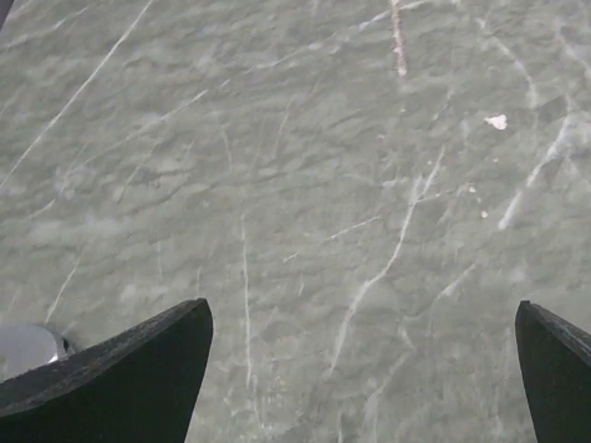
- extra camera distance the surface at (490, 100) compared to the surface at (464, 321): 70 mm.
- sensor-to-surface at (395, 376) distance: 213 mm.
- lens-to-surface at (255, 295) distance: 252 mm.
